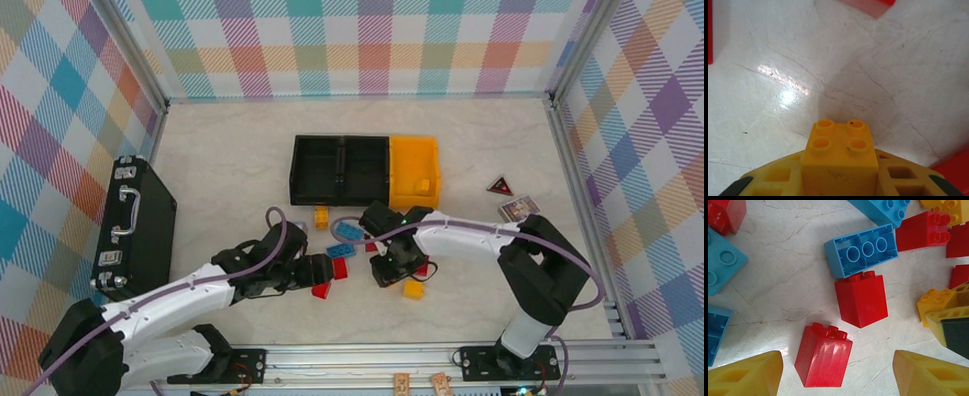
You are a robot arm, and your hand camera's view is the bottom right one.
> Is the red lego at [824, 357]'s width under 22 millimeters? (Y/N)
N
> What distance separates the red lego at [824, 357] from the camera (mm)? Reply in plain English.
From the viewpoint of this photo, the red lego at [824, 357] is 119 millimeters away.
